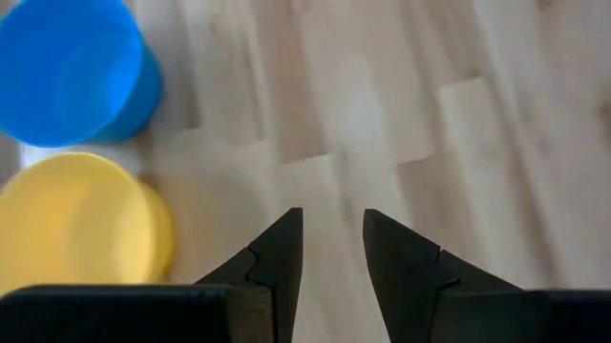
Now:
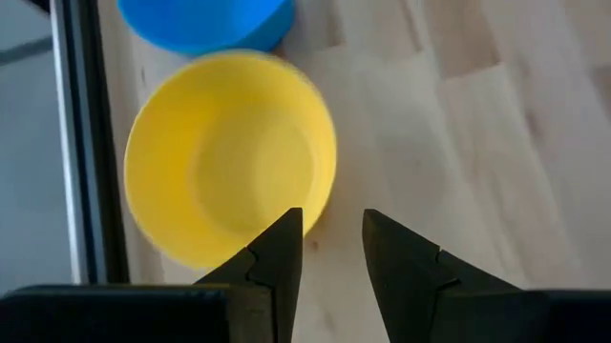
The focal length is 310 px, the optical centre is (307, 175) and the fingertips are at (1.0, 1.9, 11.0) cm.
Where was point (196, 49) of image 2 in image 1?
[57, 140]
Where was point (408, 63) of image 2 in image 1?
[252, 147]
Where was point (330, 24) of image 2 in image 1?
[191, 105]
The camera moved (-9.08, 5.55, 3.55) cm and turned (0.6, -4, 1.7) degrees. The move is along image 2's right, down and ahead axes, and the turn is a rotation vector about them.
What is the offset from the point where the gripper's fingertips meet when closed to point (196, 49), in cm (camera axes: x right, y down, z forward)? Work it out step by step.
Same point in image 1: (57, 140)
Lens distortion: small
Corrected for the turn = (57, 140) rotated by (-0.6, 4, -1.7) degrees = (90, 152)
Shift in x = 90 − 196 = -106 px
Pixels from centre = 90 − 307 = -217 px
Depth = (focal length × move right − pixels from centre × move ahead) ÷ shift = (310 × (-9.08) − (-217) × 3.55) ÷ (-106) = (-2814.8 − (-770.35)) ÷ (-106) = -2044.45 ÷ (-106) = 19.3 cm
Right of the camera ≈ -7.0 cm
Down from the camera ≈ -7.9 cm
From the fingertips = (right, down, depth) − fingertips = (-7.0, -7.9, 19.3) − (1.0, 1.9, 11.0) = (-8.0, -9.8, 8.3) cm
Between the fingers? no
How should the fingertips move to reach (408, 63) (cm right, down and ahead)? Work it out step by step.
Same point in image 1: (252, 147)
Lens distortion: small
Corrected for the turn = (252, 147) rotated by (-0.6, 4, -1.7) degrees = (273, 152)
Shift in x = 273 − 408 = -135 px
Pixels from centre = 273 − 307 = -34 px
Depth = (focal length × move right − pixels from centre × move ahead) ÷ shift = (310 × (-9.08) − (-34) × 3.55) ÷ (-135) = (-2814.8 − (-120.7)) ÷ (-135) = -2694.1 ÷ (-135) = 20.0 cm
Right of the camera = (x − centre x) × depth ÷ focal length = (408 − 307) × 20.0 ÷ 310 = 6.5 cm
Down from the camera = (y − centre y) × depth ÷ focal length = (63 − 175) × 20.0 ÷ 310 = -7.2 cm
From the fingertips = (right, down, depth) − fingertips = (6.5, -7.2, 20.0) − (1.0, 1.9, 11.0) = (5.5, -9.1, 9.0) cm
Between the fingers? no
